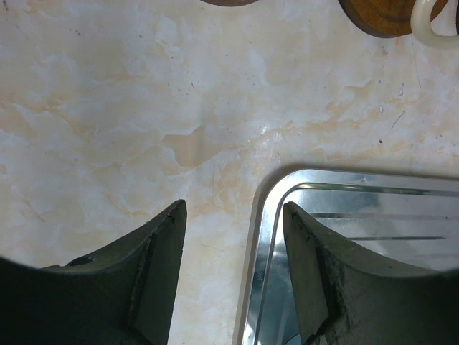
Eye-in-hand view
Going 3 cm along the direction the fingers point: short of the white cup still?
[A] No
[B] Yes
[B] Yes
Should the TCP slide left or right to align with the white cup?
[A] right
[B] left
[A] right
